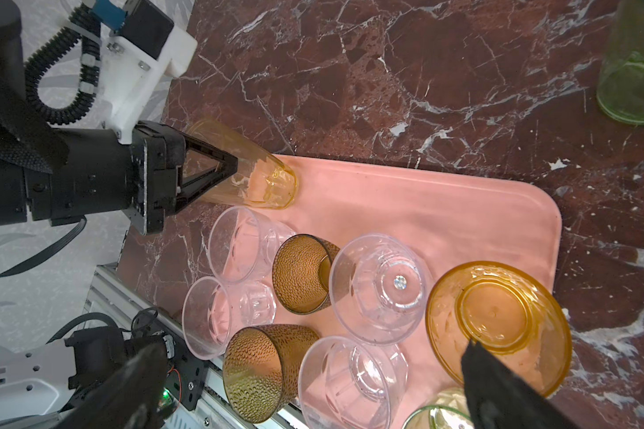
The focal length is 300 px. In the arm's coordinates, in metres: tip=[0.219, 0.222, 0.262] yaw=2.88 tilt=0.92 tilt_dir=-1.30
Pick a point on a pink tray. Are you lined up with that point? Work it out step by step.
Pink tray: at (461, 218)
Spot straight below the gripper: (426, 313)
Offset right in the picture ~ 0.022 m
Offset up in the picture ~ 0.079 m
Picture right, in the arm's axes = (cos(yaw), sin(yaw)) = (cos(2.88), sin(2.88)) = (-0.966, 0.259)
Picture up, in the arm's axes = (-sin(yaw), cos(yaw)) = (-0.259, -0.966)
Move = offset right * picture right + offset up * picture up = 0.022 * (-0.966, 0.259) + 0.079 * (-0.259, -0.966) = (-0.042, -0.071) m
Target = tip + move = (0.219, 0.222) + (-0.042, -0.071) = (0.177, 0.151) m
Distance to move = sqrt((-0.042)**2 + (-0.071)**2) = 0.082 m
Lined up (within 0.02 m)? 0.082 >= 0.02, so no
